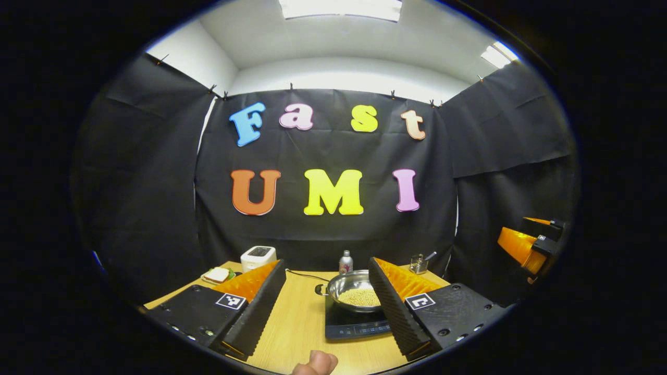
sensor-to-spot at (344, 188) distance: 38.6 inches.
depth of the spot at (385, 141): 40.7 inches.
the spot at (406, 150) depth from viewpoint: 40.5 inches.
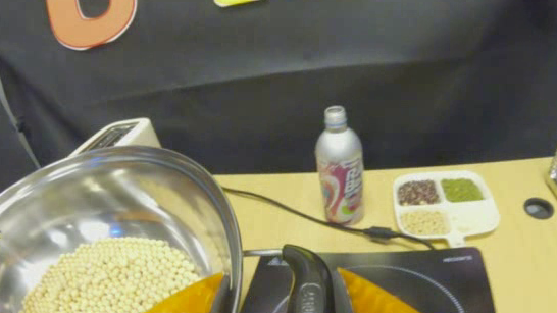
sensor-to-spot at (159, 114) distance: 30.0 inches.
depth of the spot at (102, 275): 8.2 inches.
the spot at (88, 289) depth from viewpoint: 7.8 inches.
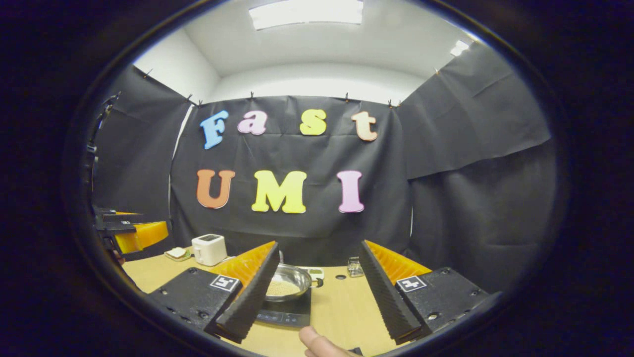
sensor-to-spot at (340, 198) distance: 40.8 inches.
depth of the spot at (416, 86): 55.7 inches.
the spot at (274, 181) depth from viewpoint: 42.0 inches.
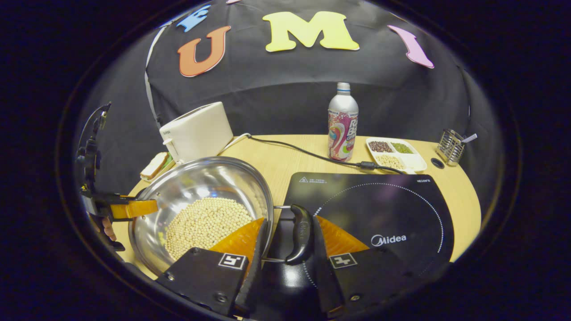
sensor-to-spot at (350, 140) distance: 11.5 inches.
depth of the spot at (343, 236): 3.8 inches.
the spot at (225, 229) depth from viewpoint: 7.1 inches.
